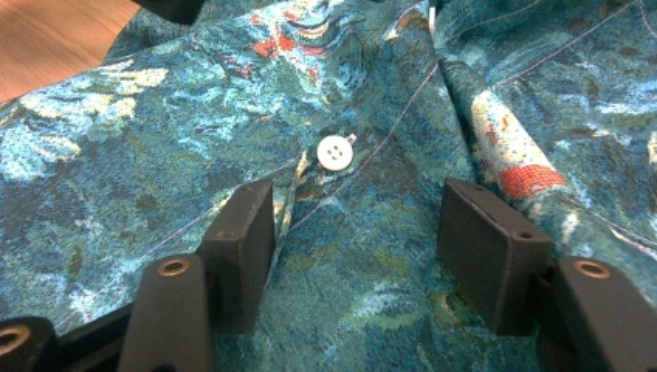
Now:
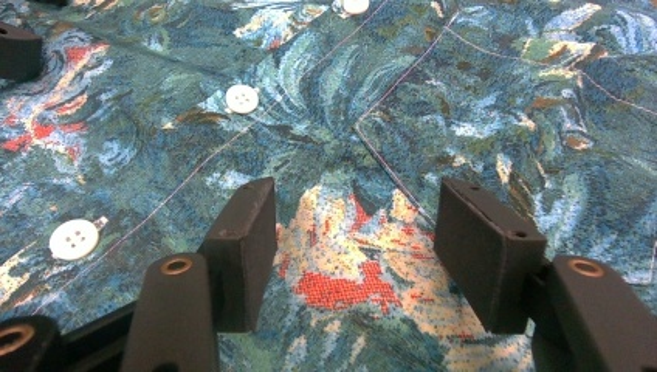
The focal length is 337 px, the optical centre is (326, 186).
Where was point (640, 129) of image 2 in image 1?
out of view
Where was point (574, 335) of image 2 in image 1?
on the gripper
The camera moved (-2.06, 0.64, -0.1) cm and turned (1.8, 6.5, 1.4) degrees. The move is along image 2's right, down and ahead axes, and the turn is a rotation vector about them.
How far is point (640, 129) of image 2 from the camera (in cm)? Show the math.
Match in image 1: out of view, so can't triangulate
Depth by eye ~ 13.1 cm
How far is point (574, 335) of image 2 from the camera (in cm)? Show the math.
Match in image 1: it moves with the camera, so can't triangulate
Depth by eye ~ 5.3 cm
